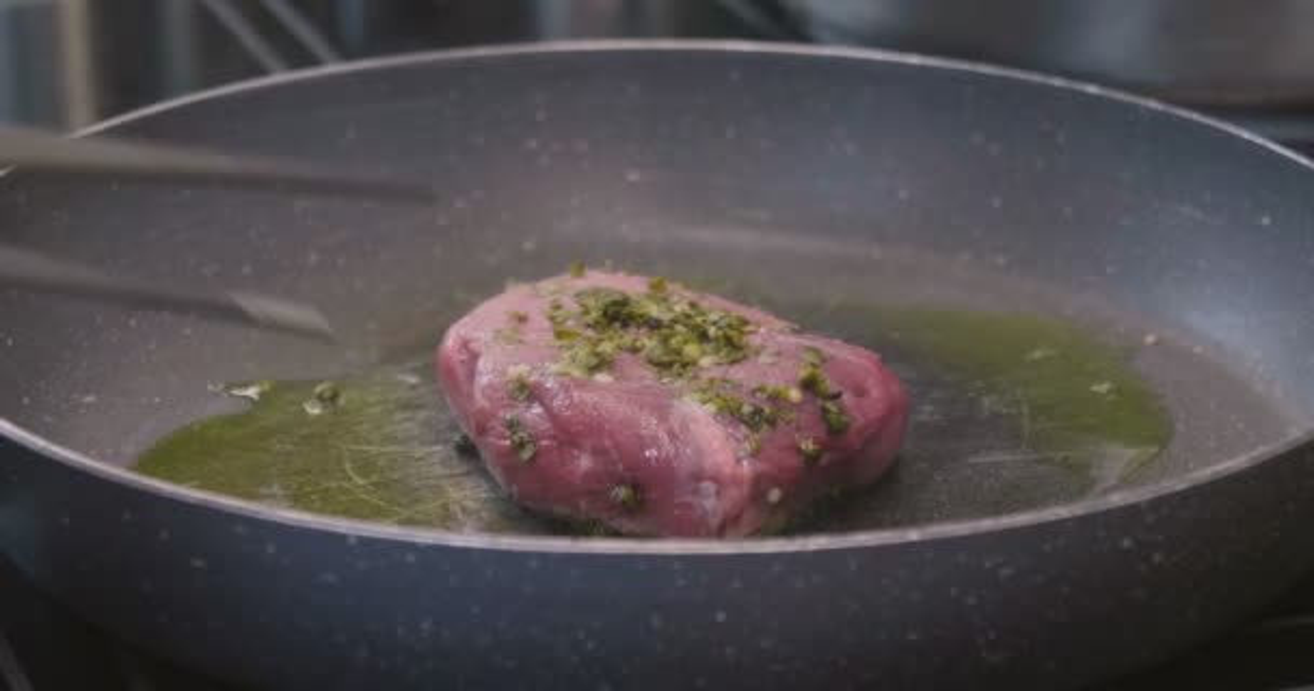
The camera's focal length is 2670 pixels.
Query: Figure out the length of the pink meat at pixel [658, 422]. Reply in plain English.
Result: From one end to the other, the pink meat at pixel [658, 422] is roughly 9.5 centimetres.
